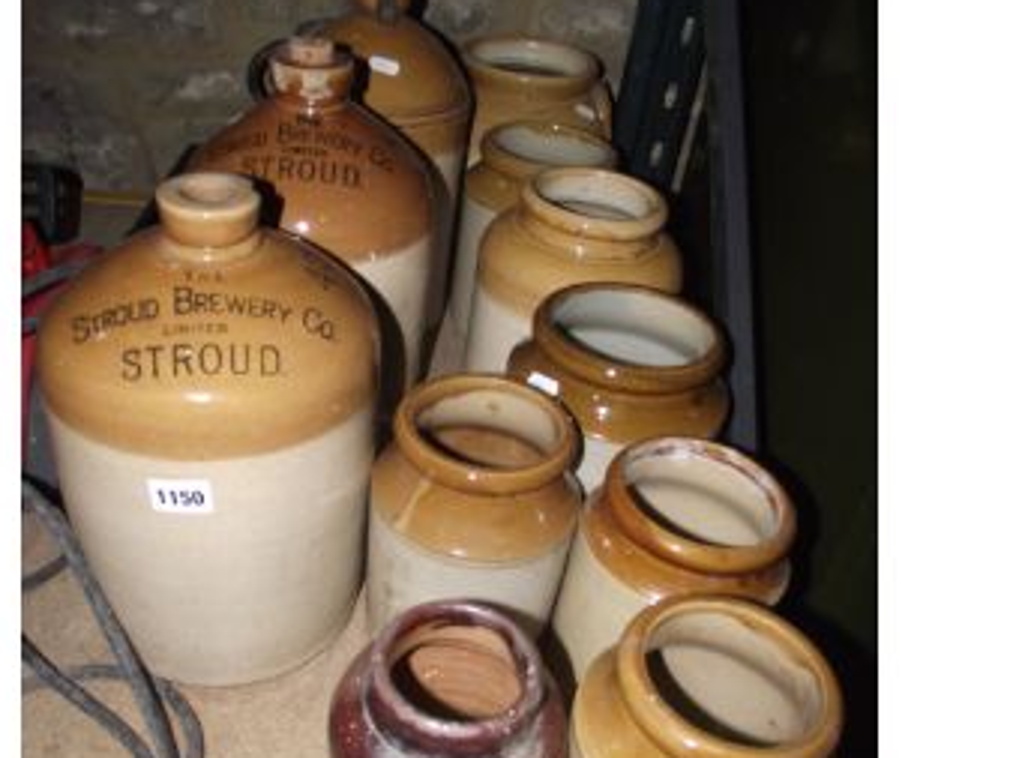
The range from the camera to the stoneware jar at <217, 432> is 69.5cm.
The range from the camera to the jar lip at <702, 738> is 60.0cm.
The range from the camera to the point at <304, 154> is 86.2cm.
